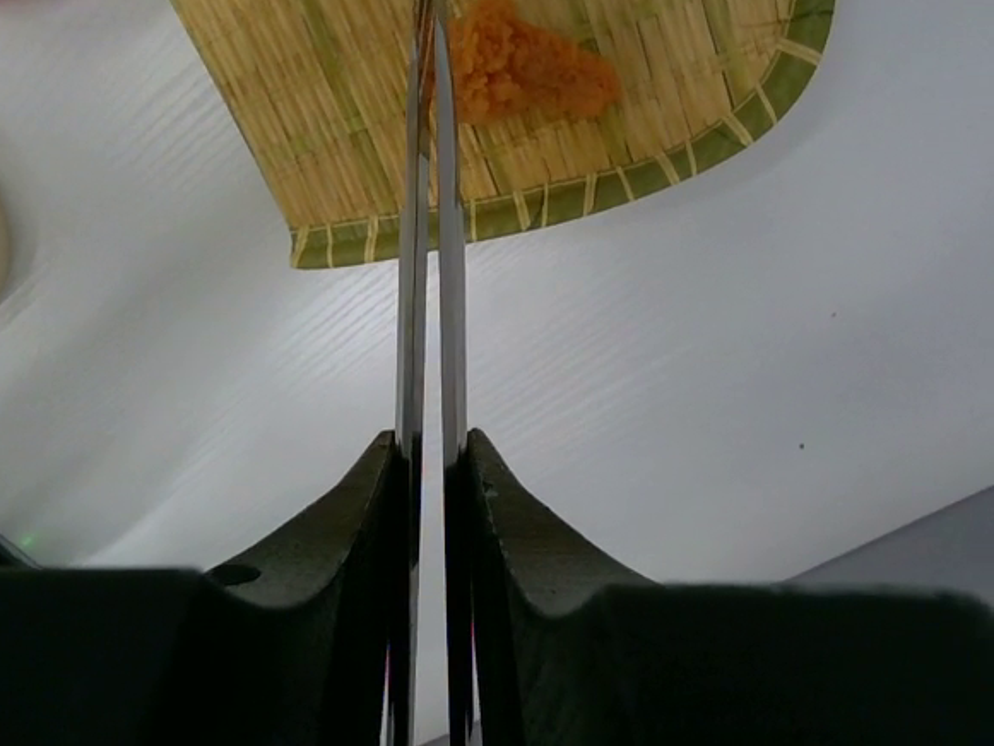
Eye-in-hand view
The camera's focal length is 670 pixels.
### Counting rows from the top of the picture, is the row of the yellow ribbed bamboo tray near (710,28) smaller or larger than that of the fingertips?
smaller

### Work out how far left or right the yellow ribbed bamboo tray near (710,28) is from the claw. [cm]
right 9.6

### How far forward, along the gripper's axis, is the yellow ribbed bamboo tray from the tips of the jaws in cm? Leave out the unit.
15.5

